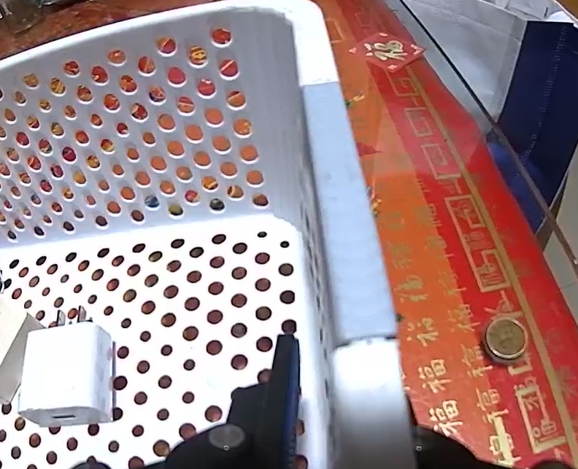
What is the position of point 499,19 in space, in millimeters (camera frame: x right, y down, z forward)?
(222, -231, 403)

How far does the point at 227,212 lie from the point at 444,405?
14.3 centimetres

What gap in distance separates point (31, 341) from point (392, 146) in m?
0.235

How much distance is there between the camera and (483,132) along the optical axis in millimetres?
272

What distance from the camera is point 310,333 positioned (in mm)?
189

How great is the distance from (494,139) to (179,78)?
198mm

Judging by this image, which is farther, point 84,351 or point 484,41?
point 484,41

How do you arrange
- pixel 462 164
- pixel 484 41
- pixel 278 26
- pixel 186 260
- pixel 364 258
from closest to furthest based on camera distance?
pixel 364 258 < pixel 278 26 < pixel 186 260 < pixel 462 164 < pixel 484 41

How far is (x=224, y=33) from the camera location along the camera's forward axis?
0.179 meters

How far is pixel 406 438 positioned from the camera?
0.231ft

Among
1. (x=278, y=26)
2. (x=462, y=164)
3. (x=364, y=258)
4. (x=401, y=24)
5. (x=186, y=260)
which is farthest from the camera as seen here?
(x=401, y=24)

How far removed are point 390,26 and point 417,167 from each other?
0.184 m

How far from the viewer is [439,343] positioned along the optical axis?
0.194 metres

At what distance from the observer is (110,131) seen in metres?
0.210

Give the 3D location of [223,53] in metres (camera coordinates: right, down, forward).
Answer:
(-0.029, -0.078, 0.182)

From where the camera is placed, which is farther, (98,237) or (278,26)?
(98,237)

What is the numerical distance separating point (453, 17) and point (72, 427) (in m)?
0.510

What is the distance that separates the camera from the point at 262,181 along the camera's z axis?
0.743 ft

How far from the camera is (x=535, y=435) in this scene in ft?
0.526

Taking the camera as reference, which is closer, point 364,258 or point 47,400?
point 364,258

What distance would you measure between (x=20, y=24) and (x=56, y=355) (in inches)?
23.13

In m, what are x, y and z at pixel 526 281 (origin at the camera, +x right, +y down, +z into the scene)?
(0.120, 0.024, 0.205)

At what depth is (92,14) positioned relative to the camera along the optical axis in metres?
0.501
